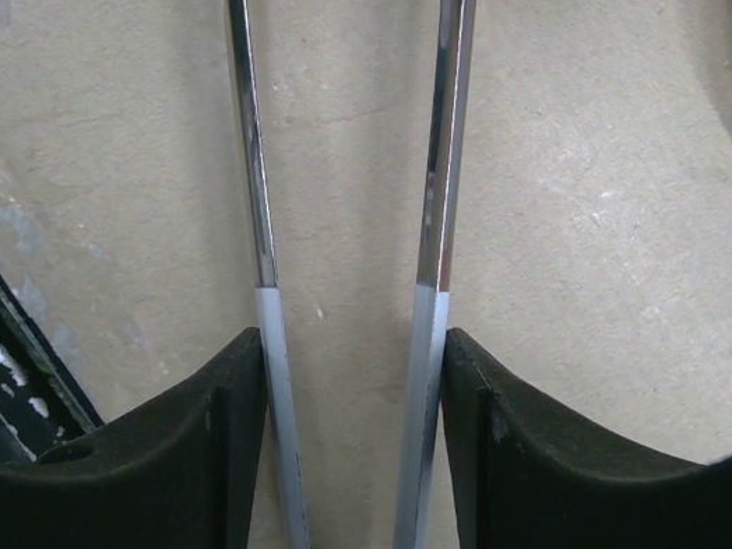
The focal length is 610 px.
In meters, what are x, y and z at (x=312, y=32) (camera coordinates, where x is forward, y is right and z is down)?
(0.154, -0.014, -0.062)

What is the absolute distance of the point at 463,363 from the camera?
121mm

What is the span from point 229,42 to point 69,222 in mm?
61

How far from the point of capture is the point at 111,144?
0.495 feet

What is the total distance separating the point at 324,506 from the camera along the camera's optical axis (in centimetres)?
16.1

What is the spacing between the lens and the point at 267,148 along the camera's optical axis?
0.506ft

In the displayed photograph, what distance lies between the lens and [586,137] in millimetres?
162

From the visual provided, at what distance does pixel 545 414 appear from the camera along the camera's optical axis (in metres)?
0.092

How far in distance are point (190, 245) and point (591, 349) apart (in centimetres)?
11.1

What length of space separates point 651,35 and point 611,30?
11 millimetres

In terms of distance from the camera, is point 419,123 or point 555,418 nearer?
point 555,418

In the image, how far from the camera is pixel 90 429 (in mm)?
154

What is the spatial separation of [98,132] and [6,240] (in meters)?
0.036

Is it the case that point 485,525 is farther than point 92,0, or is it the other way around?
point 92,0

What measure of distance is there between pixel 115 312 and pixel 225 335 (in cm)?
2.9

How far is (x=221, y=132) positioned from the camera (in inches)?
6.03

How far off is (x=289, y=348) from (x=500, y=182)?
0.071 meters

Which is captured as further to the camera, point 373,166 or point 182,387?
point 373,166

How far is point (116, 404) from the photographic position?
155 millimetres

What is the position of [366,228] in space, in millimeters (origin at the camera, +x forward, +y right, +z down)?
(158, 0, -12)

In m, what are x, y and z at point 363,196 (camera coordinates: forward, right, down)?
(0.157, -0.001, -0.020)
